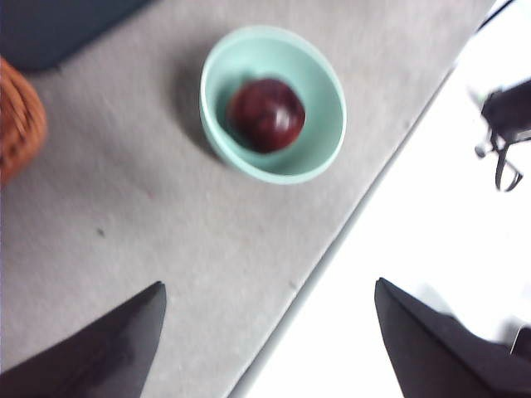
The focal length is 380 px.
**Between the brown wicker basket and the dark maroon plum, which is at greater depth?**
the dark maroon plum

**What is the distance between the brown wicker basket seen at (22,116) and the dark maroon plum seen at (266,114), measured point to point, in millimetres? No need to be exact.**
Approximately 152mm.

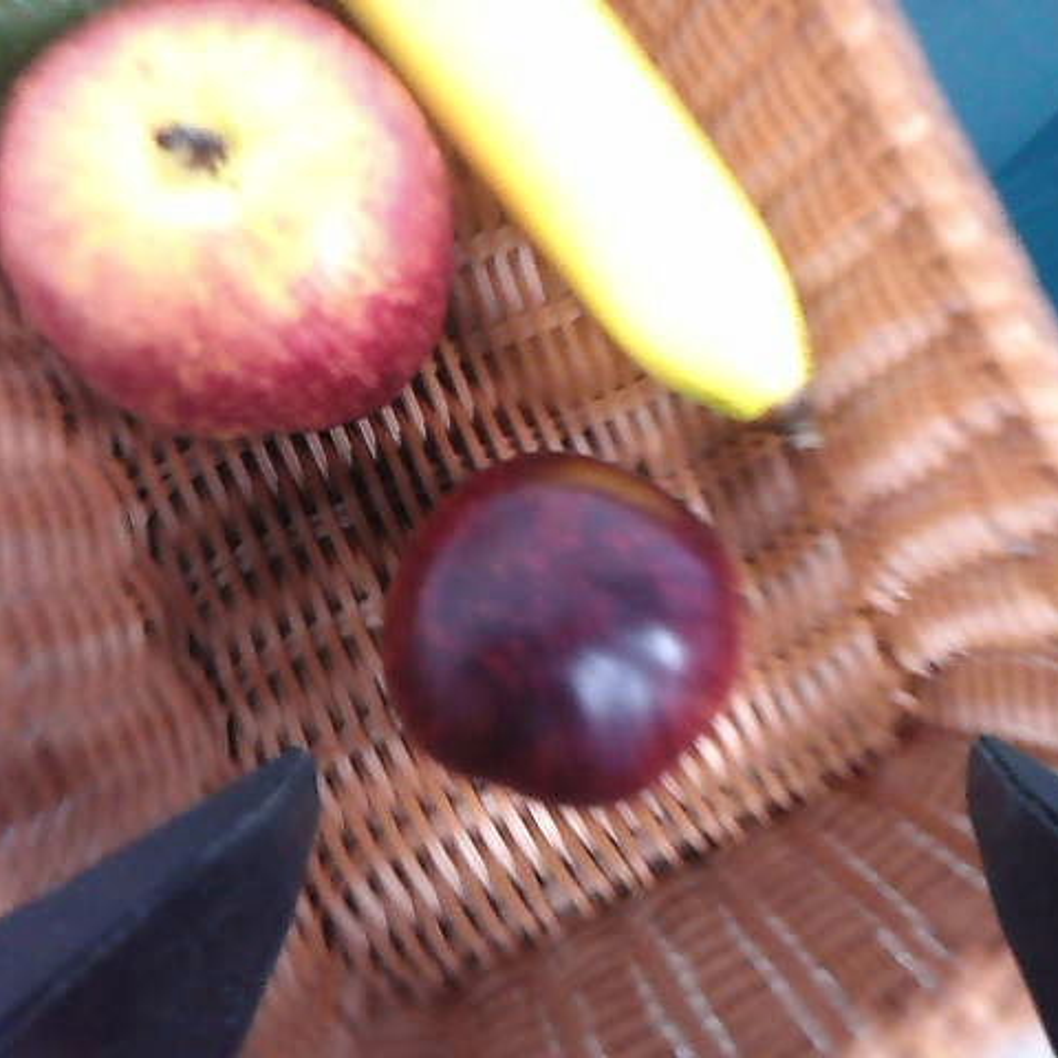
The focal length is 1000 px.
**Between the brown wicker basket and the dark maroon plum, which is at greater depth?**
the brown wicker basket

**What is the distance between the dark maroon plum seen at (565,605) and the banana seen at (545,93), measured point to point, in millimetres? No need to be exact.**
Approximately 96mm.

